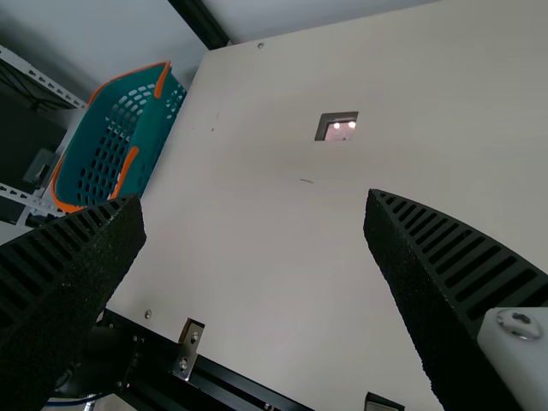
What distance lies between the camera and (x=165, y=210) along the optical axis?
2.124 feet

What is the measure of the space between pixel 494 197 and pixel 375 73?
0.858 ft

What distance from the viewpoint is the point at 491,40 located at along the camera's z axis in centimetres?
44.6

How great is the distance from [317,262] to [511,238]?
0.221 m

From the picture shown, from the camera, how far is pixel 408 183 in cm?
42.8

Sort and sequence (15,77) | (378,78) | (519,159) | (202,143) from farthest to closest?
(15,77), (202,143), (378,78), (519,159)

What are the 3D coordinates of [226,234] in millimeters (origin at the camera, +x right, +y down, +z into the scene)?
(-78, 47, 547)

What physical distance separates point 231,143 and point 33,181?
0.878 metres

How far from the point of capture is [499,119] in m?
0.401

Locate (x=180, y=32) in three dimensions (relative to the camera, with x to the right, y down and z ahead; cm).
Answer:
(-23.9, -43.8, 84.4)

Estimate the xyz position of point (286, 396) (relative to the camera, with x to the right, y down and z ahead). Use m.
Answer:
(0.014, 0.234, 0.409)

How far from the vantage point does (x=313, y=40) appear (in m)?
0.623

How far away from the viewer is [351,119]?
51.1 cm

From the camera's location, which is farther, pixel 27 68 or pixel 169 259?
pixel 27 68

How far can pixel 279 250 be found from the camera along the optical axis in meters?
0.486

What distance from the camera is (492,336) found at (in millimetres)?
62

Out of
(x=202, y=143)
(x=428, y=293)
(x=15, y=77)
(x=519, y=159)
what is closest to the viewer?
(x=428, y=293)

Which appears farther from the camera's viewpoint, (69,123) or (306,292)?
(69,123)

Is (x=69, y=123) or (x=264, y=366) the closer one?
(x=264, y=366)

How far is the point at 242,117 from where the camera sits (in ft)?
2.093

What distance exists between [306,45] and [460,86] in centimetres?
29.9

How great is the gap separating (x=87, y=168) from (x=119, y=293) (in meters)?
0.389

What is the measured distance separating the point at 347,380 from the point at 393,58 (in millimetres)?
457
